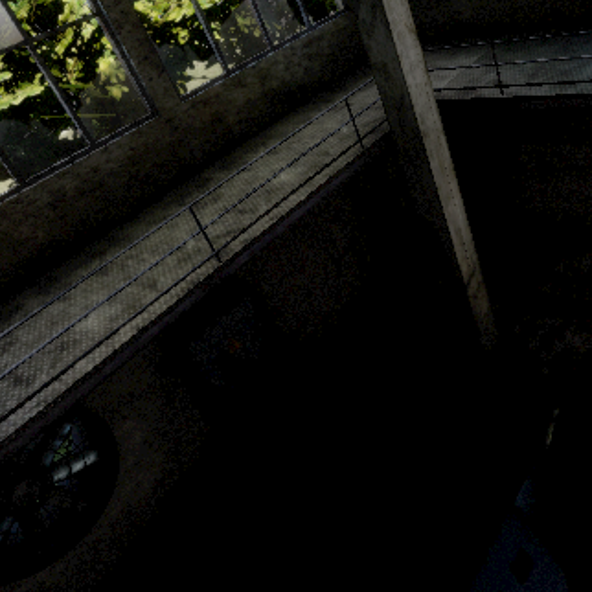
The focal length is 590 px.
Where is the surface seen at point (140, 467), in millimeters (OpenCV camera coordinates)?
(-2032, 2352, 8879)

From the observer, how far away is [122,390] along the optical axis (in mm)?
8491

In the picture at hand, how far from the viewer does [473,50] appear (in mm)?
8816

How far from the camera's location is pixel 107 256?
7355 mm

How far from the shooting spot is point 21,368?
19.4ft

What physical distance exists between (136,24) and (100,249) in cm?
283

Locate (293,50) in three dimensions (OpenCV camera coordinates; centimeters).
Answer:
(2, -389, 930)

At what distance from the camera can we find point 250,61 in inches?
351

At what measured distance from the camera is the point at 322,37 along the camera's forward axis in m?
9.64

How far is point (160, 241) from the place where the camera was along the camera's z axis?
7.13 meters

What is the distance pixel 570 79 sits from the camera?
6.54 metres

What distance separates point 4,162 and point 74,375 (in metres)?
3.05

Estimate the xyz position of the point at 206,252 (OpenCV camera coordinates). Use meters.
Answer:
(-0.86, -0.47, 6.43)

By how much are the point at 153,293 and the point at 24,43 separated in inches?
130

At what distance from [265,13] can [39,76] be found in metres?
9.37

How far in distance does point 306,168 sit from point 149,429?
430 centimetres

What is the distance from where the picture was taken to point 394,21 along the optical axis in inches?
251
